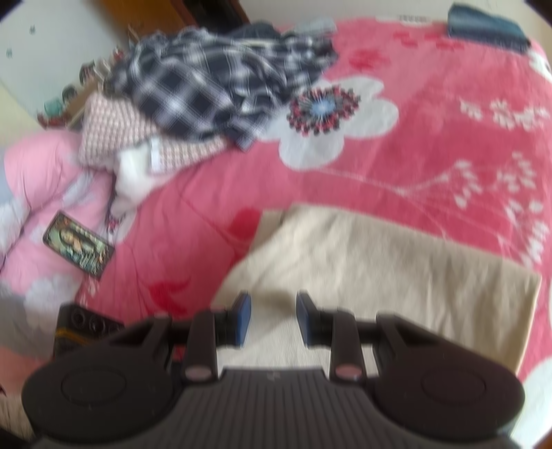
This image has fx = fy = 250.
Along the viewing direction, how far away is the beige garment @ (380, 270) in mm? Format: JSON {"result_mm": 184}
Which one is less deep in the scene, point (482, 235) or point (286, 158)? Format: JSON {"result": "point (482, 235)"}
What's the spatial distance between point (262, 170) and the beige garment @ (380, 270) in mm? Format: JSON {"result_mm": 236}
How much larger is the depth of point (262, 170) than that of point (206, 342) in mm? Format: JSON {"result_mm": 285}
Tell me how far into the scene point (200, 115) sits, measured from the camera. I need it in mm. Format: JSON {"result_mm": 360}
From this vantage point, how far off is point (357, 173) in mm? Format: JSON {"result_mm": 291}
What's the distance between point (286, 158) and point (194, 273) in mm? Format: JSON {"result_mm": 200}
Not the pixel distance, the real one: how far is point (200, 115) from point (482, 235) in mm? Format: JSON {"result_mm": 404}
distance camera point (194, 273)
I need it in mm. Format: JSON {"result_mm": 315}
